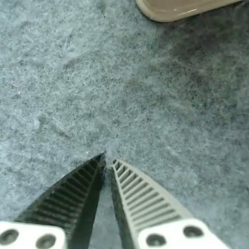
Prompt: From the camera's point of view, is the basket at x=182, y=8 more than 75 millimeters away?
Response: Yes.

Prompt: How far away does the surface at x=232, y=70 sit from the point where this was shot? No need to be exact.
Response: 133 millimeters.

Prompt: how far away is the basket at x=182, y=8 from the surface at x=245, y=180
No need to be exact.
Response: 99 millimeters.

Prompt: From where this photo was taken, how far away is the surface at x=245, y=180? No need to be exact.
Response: 128 millimeters.

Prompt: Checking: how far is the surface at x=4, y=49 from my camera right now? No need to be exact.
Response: 145 millimeters.

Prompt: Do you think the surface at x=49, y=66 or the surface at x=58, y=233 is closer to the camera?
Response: The surface at x=58, y=233.

